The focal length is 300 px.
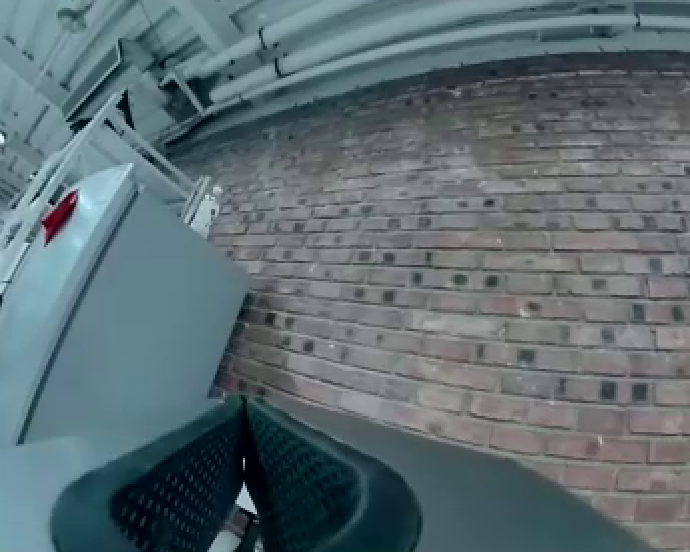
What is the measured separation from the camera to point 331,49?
3.580 feet

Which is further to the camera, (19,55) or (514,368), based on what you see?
(19,55)

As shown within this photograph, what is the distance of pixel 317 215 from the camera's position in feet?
3.458

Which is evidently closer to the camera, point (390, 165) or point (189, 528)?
point (189, 528)

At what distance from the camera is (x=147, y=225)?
574mm

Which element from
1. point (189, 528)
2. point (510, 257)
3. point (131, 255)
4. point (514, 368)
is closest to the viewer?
point (189, 528)

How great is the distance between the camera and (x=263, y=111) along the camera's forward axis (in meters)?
1.530

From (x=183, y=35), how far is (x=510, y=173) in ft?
6.209

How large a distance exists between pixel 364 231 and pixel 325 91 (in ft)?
2.869

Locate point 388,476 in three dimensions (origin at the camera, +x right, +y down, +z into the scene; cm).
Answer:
(1.3, 4.9, 7.0)

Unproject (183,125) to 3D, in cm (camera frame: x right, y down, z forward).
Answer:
(-96.8, -96.0, 157.8)

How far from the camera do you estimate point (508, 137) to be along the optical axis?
2.981 ft

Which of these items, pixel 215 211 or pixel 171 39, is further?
pixel 171 39

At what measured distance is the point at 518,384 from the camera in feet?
2.135

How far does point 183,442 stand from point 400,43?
4.550ft

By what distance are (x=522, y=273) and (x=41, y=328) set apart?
3.436 ft

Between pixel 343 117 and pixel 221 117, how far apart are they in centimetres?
97.7

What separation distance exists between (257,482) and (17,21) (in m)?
3.221

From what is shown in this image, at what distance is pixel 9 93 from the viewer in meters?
1.612

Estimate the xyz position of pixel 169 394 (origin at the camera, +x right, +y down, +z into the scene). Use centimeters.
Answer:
(-43.8, 32.3, 67.6)

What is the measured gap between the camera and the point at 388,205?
0.967m

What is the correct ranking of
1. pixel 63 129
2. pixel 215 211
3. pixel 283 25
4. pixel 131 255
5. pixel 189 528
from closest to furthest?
1. pixel 189 528
2. pixel 131 255
3. pixel 215 211
4. pixel 283 25
5. pixel 63 129

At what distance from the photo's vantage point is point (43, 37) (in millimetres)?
1143
